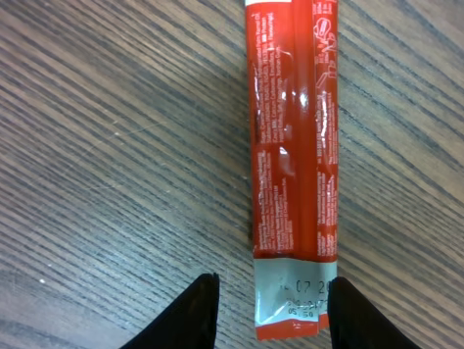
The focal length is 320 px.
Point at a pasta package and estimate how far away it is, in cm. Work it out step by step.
Pixel: (290, 24)
Endpoints: (252, 170), (337, 169)
Apparent size = √((337 − 252)² + (170 − 169)²) = 85 px
Real size ≈ 2.8 cm
Depth = focal length × real size ÷ apparent size = 320 × 2.8 ÷ 85 = 10.5 cm
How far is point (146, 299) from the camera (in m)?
0.121
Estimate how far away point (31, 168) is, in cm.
11.2
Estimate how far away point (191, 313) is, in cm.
7.0
